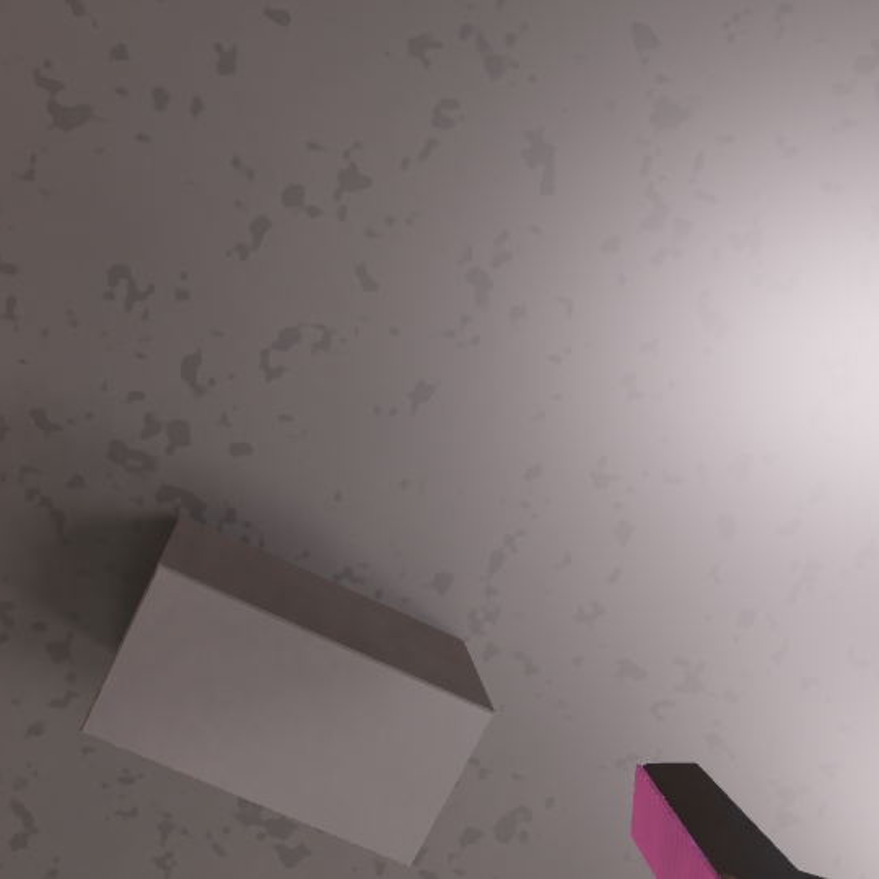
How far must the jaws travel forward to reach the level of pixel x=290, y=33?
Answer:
9.1 cm
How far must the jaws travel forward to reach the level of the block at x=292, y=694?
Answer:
5.2 cm
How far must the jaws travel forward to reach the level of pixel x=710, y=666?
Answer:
9.0 cm
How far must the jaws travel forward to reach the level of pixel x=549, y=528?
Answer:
9.1 cm
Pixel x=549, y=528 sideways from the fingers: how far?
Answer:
6.4 cm to the right
